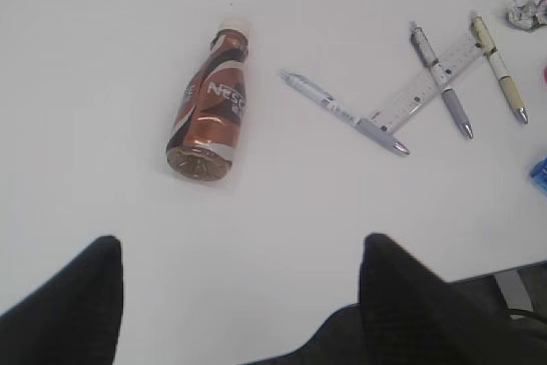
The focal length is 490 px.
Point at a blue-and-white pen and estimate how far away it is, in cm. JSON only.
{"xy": [298, 81], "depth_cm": 49.7}
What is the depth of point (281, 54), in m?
0.52
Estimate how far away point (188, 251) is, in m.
0.41
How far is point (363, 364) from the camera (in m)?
0.39
